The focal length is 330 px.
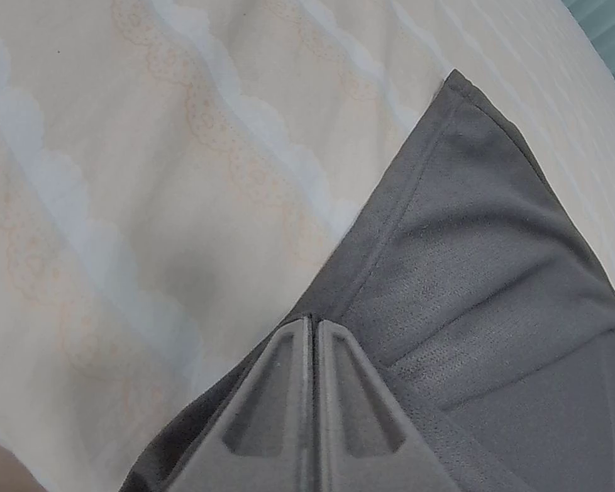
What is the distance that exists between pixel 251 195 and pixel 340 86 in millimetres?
75

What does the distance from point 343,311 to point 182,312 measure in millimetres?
54

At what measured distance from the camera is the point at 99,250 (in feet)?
0.298

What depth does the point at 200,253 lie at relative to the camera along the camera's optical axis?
0.347ft

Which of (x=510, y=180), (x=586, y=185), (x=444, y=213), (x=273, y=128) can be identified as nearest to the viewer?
(x=273, y=128)

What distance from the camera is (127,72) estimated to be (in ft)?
0.324

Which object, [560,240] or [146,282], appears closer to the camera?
[146,282]

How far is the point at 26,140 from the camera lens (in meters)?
0.081

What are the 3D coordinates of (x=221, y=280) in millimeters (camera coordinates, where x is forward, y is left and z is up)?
(108, 28, -12)

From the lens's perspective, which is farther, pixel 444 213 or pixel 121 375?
pixel 444 213

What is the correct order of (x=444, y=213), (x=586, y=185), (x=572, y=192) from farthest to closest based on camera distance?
1. (x=586, y=185)
2. (x=572, y=192)
3. (x=444, y=213)

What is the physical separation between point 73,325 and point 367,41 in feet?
0.625

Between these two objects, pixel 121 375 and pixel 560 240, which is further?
pixel 560 240

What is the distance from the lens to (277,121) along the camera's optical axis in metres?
0.127

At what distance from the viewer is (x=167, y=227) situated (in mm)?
102

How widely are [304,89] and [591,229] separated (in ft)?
1.044

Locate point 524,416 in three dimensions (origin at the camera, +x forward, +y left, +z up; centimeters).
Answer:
(15.2, -11.2, -9.7)

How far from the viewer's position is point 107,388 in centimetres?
8.7

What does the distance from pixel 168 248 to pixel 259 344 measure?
1.70 inches

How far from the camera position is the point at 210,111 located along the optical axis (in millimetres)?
114

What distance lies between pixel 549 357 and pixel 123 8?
0.284 meters

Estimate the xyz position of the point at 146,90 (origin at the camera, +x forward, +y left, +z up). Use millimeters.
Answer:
(101, 59, 53)

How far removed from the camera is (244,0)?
12.6 centimetres
